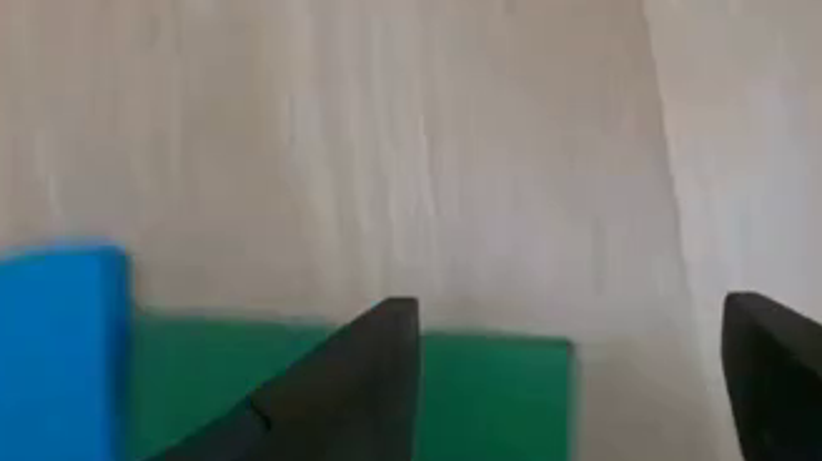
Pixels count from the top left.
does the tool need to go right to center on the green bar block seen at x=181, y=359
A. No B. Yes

A

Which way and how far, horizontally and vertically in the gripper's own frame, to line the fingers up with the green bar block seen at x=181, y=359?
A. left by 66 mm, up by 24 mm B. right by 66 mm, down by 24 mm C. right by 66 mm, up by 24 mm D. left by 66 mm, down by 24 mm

D

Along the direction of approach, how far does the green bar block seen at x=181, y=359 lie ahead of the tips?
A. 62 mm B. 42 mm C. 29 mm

C

